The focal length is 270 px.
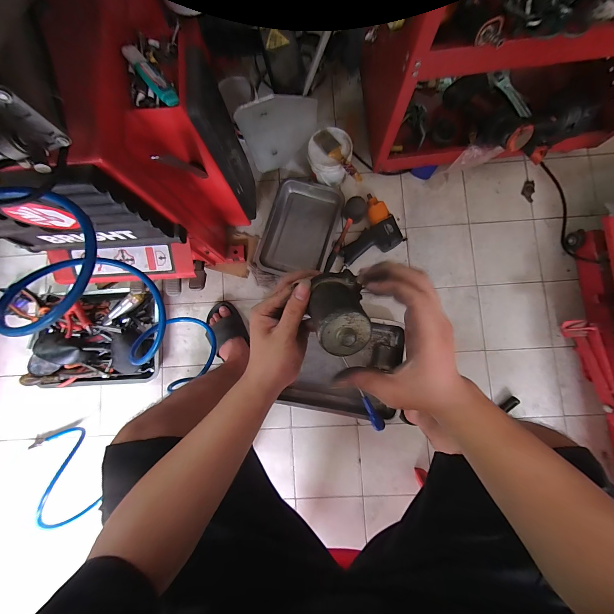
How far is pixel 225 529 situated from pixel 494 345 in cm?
85.3

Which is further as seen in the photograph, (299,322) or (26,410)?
(26,410)

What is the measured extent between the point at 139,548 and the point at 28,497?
3.622ft

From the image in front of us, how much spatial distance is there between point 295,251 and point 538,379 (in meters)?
0.85

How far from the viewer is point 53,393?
1.08m

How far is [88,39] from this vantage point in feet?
1.20

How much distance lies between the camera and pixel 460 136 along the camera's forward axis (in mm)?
799

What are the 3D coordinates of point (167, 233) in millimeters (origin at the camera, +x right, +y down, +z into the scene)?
(-287, -151, 551)

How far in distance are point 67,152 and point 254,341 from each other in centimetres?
32.8

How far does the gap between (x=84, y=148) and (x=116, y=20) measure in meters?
0.24

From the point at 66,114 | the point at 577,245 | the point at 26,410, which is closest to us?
the point at 66,114

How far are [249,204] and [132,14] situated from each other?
15.39 inches

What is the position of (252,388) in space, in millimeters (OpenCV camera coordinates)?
(-60, 89, 291)

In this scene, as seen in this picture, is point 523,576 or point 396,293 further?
point 523,576

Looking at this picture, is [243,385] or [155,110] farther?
[155,110]

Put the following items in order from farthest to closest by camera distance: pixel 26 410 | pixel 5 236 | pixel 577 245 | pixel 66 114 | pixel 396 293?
pixel 26 410, pixel 577 245, pixel 5 236, pixel 66 114, pixel 396 293

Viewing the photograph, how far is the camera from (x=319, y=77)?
912mm

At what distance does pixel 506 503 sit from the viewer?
25.6 centimetres

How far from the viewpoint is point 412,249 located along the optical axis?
87.0 cm

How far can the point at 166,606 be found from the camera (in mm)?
264

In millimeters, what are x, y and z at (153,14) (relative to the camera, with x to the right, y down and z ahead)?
(-281, -535, 491)

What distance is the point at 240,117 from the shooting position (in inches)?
19.43

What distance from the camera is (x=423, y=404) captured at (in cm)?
24.7
